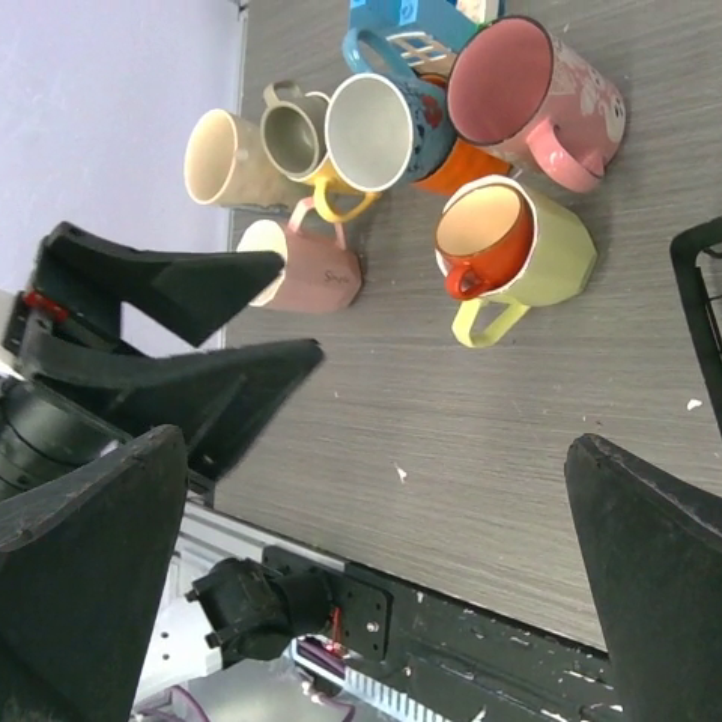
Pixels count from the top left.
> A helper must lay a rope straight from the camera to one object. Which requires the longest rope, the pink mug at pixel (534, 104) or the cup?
the cup
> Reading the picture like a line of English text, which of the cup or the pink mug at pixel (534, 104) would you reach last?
the pink mug
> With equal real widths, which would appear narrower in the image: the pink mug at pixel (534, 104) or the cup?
the cup
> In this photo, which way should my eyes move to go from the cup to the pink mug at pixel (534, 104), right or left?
right
